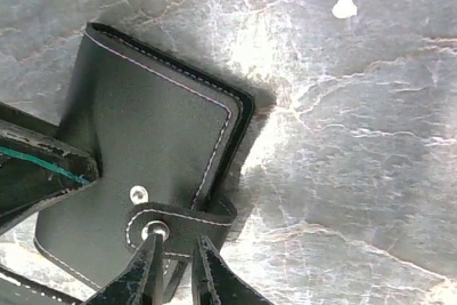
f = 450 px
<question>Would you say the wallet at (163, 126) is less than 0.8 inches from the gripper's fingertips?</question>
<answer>nope</answer>
